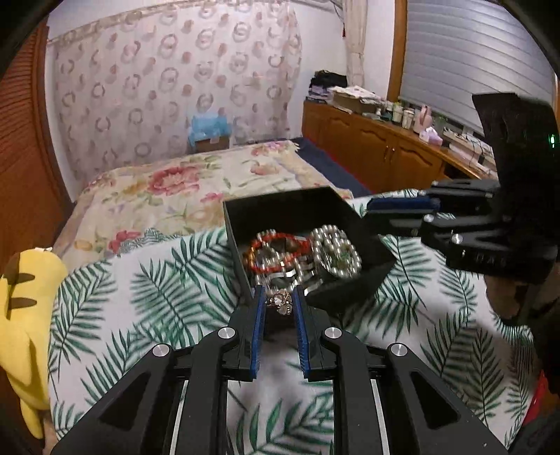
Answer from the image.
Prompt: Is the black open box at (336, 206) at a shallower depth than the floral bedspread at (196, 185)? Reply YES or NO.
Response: YES

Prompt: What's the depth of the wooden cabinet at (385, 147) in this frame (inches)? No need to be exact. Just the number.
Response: 51

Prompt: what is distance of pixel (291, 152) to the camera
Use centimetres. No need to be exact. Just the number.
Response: 124

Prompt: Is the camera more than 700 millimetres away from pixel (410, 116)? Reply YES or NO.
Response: YES

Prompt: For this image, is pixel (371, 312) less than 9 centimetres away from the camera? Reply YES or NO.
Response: NO

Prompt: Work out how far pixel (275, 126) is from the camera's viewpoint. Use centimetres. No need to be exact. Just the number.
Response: 195

